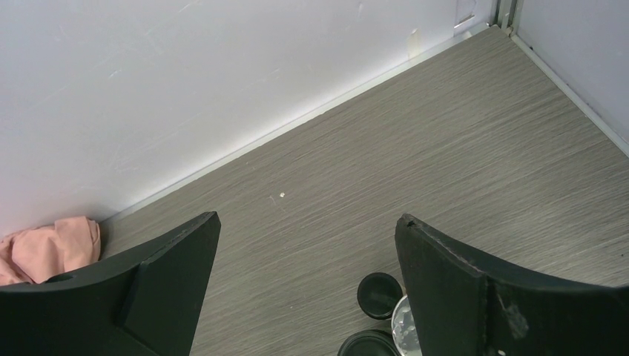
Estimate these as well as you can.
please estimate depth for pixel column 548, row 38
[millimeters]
approx. 426 millimeters

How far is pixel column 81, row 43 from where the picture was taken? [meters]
approx. 0.357 meters

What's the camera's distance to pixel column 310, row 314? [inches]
approx. 16.1 inches

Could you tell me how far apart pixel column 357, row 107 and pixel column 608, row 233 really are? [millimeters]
approx. 339 millimeters

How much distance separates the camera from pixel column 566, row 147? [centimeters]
approx. 37.1 centimeters

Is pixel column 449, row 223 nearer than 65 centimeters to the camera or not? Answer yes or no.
yes

